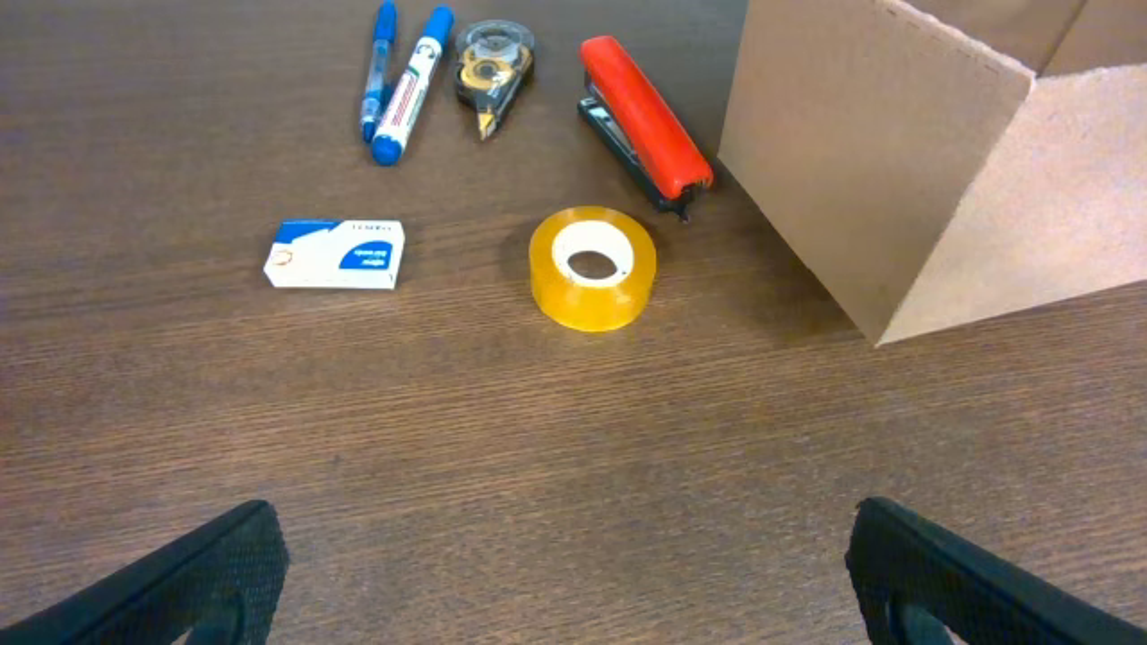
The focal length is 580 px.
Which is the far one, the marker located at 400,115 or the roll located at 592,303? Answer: The marker
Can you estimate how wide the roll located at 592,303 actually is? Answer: 5.1 cm
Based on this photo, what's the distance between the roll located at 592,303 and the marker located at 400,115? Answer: 15.1 cm
